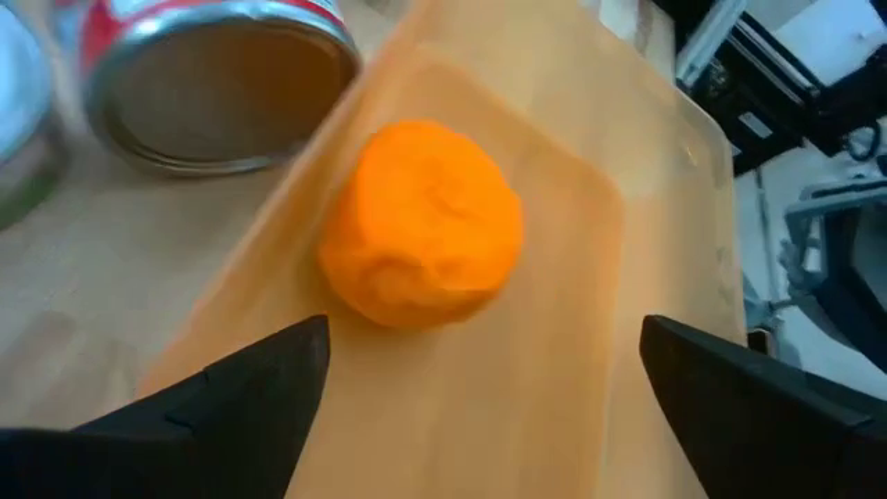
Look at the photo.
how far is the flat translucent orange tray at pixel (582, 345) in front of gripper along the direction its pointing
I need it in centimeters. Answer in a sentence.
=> For the fingertips to be even with the flat translucent orange tray at pixel (582, 345), the arm must advance 10.5 centimeters.
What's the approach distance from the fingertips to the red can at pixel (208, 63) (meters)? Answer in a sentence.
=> The gripper's remaining advance to be level with the red can at pixel (208, 63) is 0.033 meters.
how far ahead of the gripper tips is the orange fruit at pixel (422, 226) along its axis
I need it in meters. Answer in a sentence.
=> To be level with the orange fruit at pixel (422, 226), the gripper must still advance 0.041 meters.
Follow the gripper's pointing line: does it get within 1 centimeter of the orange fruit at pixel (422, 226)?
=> no
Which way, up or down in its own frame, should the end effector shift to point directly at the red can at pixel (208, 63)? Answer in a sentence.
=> In the tool frame, pointing straight at the red can at pixel (208, 63) requires the gripper to move up.
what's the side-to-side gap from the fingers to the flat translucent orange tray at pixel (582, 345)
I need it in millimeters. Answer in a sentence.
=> The lateral shift required before the jaws line up with the flat translucent orange tray at pixel (582, 345) is 59 millimeters to the right.
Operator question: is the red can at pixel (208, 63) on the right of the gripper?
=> no
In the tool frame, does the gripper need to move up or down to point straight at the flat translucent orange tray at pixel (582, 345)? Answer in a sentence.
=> For pointing at the flat translucent orange tray at pixel (582, 345), the required vertical shift in gripper coordinates is down.
